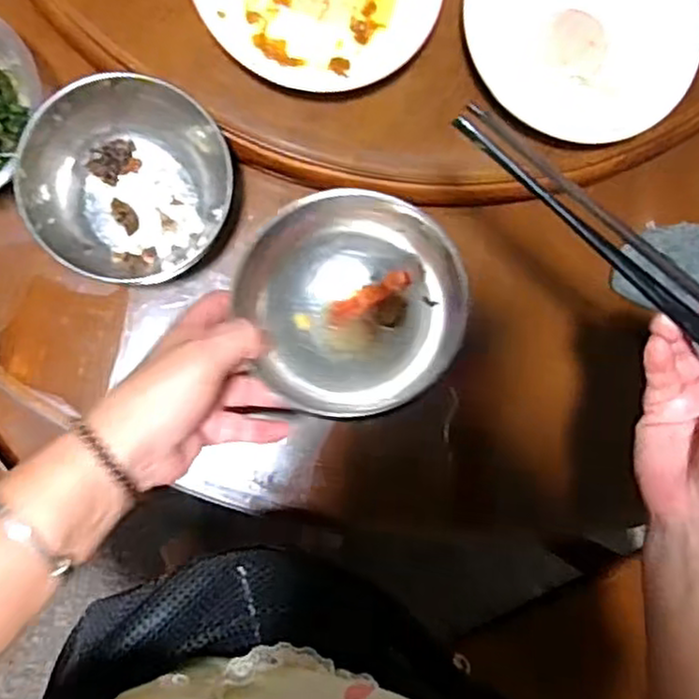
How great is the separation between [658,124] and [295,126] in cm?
27.4

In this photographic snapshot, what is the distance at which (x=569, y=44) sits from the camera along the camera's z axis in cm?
54.4

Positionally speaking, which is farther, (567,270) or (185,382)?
(567,270)

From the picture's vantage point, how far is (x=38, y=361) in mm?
536

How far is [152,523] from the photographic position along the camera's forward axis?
1.269 meters

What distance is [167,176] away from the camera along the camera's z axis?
0.548 metres

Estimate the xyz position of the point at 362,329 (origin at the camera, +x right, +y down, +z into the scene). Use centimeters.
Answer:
(0.7, -1.2, 43.9)

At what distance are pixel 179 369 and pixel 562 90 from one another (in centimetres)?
36.6

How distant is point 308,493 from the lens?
0.564 m

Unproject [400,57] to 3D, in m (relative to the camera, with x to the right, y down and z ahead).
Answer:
(0.036, -0.209, 0.518)

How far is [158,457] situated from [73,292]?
0.234 metres

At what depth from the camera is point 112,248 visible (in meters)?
0.542

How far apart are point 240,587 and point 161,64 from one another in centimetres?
37.2

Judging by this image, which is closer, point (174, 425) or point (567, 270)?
point (174, 425)

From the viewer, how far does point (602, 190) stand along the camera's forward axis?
640 millimetres

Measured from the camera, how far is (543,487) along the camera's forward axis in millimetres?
620

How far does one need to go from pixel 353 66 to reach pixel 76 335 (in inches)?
11.22

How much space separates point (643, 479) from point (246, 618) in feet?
0.733

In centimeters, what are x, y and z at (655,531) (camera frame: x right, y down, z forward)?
(15.9, 9.5, 37.7)

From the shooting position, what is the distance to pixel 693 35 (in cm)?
52.7

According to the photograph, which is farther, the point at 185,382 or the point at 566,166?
the point at 566,166
